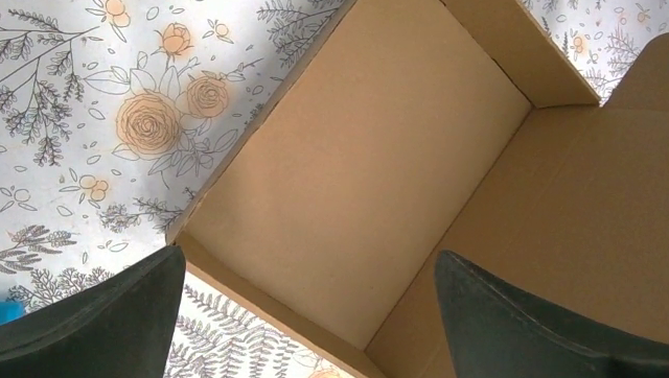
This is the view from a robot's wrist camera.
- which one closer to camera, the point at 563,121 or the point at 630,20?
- Between the point at 563,121 and the point at 630,20, the lens is nearest to the point at 563,121.
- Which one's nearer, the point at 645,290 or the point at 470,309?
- Checking the point at 645,290 against the point at 470,309, the one with less depth is the point at 470,309.
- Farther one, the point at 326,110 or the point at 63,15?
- Of the two, the point at 326,110 and the point at 63,15, the farther is the point at 326,110.
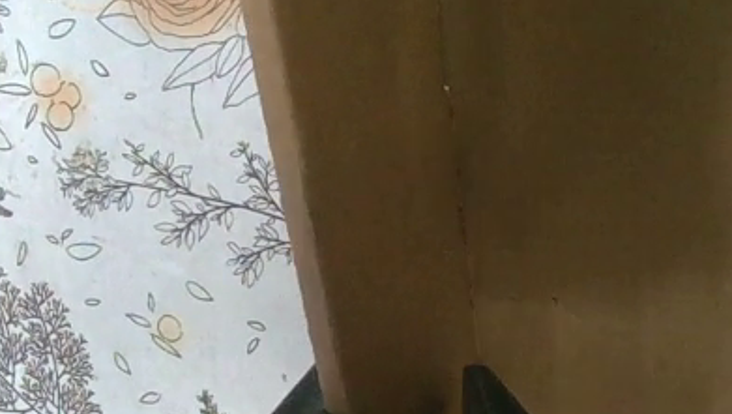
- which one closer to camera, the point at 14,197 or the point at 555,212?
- Between the point at 14,197 and the point at 555,212, the lens is nearest to the point at 555,212.
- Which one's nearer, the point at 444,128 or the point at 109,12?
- Checking the point at 444,128 against the point at 109,12, the one with less depth is the point at 444,128.
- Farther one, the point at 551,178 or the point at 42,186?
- Of the two, the point at 551,178 and the point at 42,186, the farther is the point at 42,186.
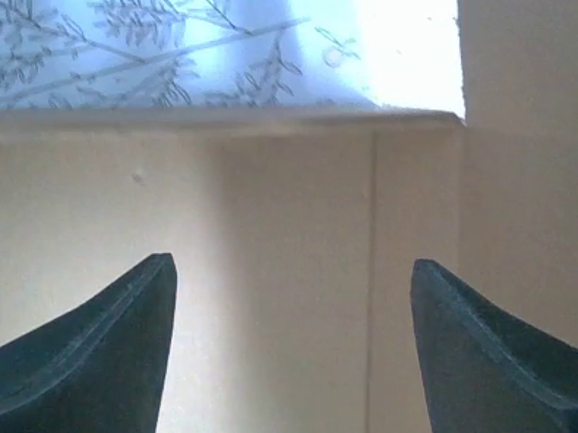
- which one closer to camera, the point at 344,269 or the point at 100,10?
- Between the point at 344,269 and the point at 100,10, the lens is nearest to the point at 100,10.
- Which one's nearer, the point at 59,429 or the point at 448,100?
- Checking the point at 59,429 against the point at 448,100, the one with less depth is the point at 59,429.
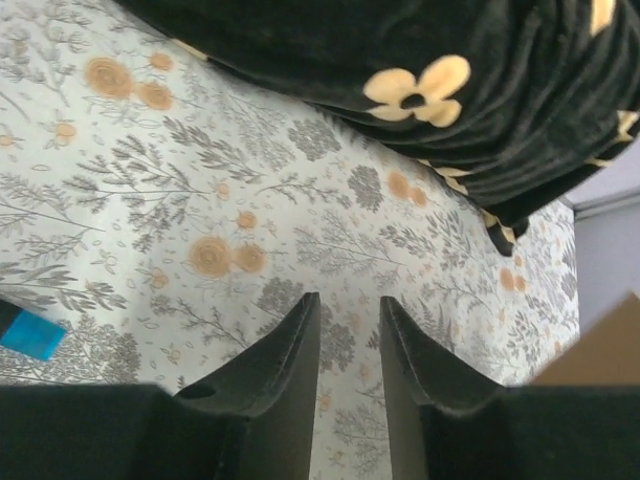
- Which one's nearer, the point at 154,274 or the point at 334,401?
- Checking the point at 154,274 against the point at 334,401, the one with less depth is the point at 154,274.
